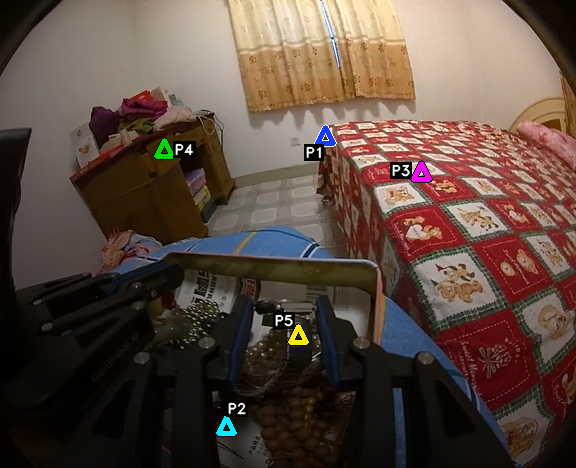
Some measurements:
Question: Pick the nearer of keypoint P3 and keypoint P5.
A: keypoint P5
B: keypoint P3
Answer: A

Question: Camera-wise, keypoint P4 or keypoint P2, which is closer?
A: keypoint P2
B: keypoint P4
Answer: A

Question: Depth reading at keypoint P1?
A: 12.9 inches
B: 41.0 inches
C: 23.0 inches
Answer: B

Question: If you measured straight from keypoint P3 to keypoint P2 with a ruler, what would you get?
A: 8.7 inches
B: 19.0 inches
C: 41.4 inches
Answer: B

